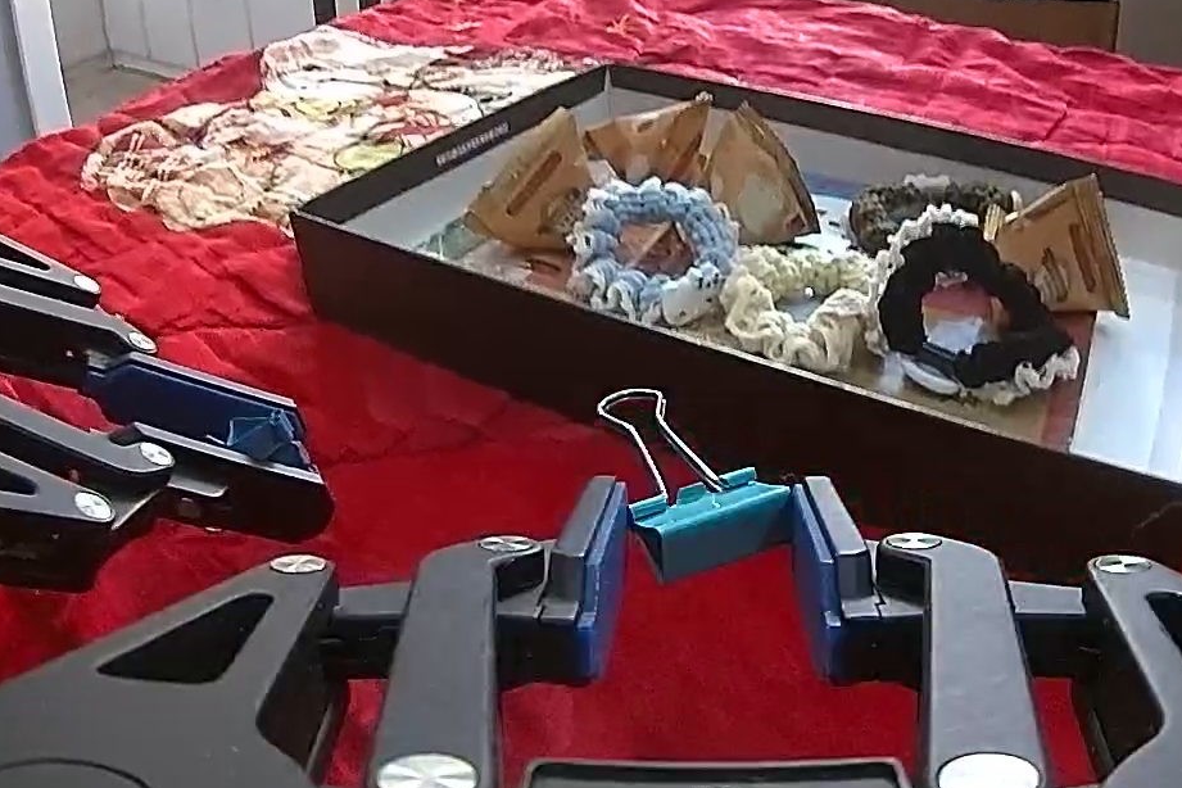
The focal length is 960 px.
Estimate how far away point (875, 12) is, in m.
0.704
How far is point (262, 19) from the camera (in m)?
2.627
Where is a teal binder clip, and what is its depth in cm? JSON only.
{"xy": [720, 517], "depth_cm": 12.8}
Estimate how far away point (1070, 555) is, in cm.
22.7
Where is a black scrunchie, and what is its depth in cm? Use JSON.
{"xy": [942, 252], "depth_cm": 30.6}
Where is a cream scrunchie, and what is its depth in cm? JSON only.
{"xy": [764, 280], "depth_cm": 33.4}
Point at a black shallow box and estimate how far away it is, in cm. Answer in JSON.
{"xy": [1085, 471], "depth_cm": 21.6}
